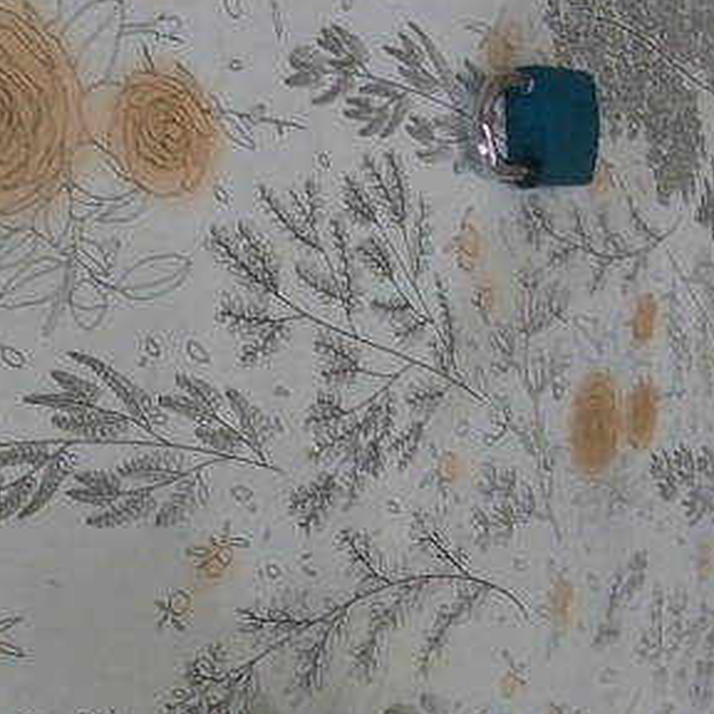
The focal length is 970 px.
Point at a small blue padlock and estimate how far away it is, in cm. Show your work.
Location: (546, 125)
Edges: (539, 68), (539, 187)
Apparent size = 187 - 68 = 119 px
Actual size ≈ 3.6 cm
Depth = focal length × actual size / apparent size = 970 × 3.6 / 119 = 29.3 cm
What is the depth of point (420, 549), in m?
0.29
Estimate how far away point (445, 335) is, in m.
0.29
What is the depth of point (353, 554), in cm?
26.7
